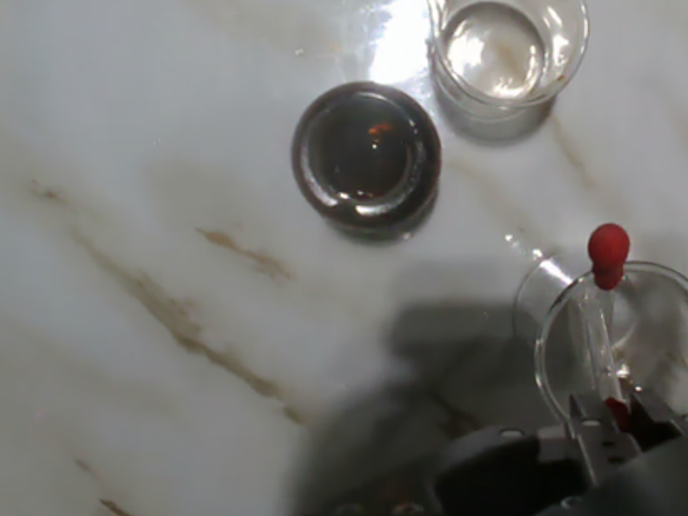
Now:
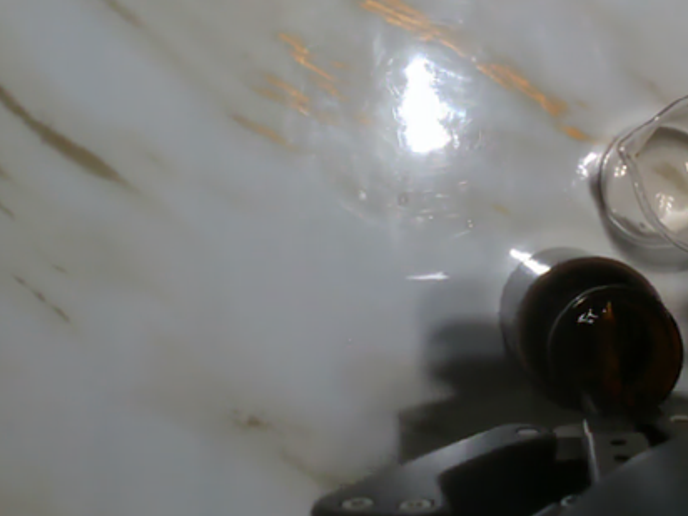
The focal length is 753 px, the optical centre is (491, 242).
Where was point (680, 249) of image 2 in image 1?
[498, 126]
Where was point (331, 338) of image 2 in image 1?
[143, 133]
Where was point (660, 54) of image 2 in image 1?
out of view
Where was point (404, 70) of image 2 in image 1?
out of view
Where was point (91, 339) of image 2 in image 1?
out of view
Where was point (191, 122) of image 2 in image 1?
out of view
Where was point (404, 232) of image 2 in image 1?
[235, 48]
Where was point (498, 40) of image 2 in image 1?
out of view
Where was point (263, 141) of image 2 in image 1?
out of view
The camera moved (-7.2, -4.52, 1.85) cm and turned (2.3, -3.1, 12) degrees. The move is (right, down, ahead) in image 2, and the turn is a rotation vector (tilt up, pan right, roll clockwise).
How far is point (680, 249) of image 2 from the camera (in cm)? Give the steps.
In image 1: (498, 126)
Lens distortion: small
Corrected for the turn = (498, 126) rotated by (-2.3, 3.1, -12) degrees = (517, 153)
Disparity in x = 517 - 680 = -163 px
Pixels from centre = 517 - 491 = 26 px
Depth = (focal length * move right - pixels from centre * move ahead) / disparity = (753 * (-7.2) - 26 * 1.85) / (-163) = (-5421.6 - 48.1) / (-163) = -5469.7 / (-163) = 33.6 cm
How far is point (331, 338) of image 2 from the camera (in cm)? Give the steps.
In image 1: (143, 133)
Lens distortion: small
Corrected for the turn = (143, 133) rotated by (-2.3, 3.1, -12) degrees = (181, 234)
Disparity in x = 181 - 331 = -150 px
Pixels from centre = 181 - 491 = -310 px
Depth = (focal length * move right - pixels from centre * move ahead) / disparity = (753 * (-7.2) - (-310) * 1.85) / (-150) = (-5421.6 - (-573.5)) / (-150) = -4848.1 / (-150) = 32.3 cm
